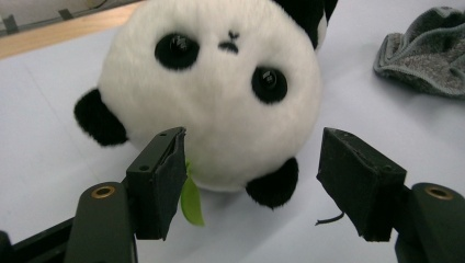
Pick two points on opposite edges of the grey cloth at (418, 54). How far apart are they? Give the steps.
Physical size ~ 7.5 cm
Opposite edges: (418, 15), (418, 91)
Size in the image = 91 - 15 = 76 px
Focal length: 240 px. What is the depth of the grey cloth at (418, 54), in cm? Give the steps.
Distance = focal length * physical size / size in the image = 240 * 7.5 / 76 = 23.7 cm
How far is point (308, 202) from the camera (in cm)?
19.1
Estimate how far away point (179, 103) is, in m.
0.127
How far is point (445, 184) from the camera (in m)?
0.208
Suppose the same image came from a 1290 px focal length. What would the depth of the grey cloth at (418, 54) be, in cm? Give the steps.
Distance = focal length * physical size / size in the image = 1290 * 7.5 / 76 = 127.3 cm
